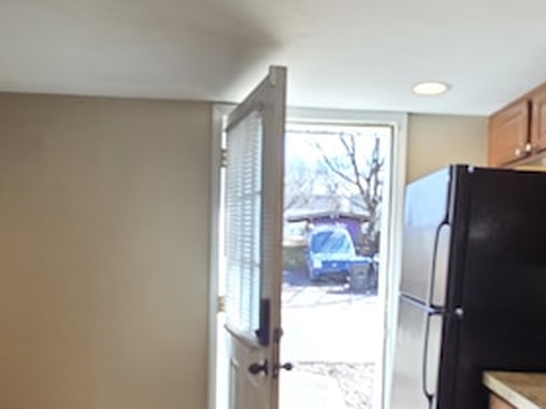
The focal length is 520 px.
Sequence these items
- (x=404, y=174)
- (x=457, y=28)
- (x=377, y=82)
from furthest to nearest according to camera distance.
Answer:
1. (x=404, y=174)
2. (x=377, y=82)
3. (x=457, y=28)

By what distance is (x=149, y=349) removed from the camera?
9.67ft

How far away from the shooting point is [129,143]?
9.94ft

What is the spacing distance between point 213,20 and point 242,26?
10 cm

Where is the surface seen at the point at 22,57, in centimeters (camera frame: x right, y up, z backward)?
(-106, 61, -244)

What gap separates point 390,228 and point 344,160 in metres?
0.72

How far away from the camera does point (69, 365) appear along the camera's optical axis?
2943 millimetres

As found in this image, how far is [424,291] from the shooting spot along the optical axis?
2.18m

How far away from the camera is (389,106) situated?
2.92m

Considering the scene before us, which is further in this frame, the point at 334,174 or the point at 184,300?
the point at 334,174

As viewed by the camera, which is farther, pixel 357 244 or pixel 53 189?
pixel 357 244

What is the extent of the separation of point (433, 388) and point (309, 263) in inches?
74.9

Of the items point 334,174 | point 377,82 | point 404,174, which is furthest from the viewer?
point 334,174

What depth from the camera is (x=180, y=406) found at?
9.55ft

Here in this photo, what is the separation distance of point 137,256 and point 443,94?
1849 mm

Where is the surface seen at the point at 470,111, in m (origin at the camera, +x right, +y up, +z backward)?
(1.12, 0.50, -2.93)

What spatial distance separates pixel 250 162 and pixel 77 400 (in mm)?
1708

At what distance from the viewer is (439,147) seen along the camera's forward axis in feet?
9.88

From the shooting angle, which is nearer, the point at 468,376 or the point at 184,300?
the point at 468,376

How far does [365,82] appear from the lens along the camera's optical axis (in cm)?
253

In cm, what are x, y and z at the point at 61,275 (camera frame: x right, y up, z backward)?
(-116, -42, -299)

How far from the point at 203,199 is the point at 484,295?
5.41ft

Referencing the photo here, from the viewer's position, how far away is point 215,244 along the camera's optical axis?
2967 millimetres
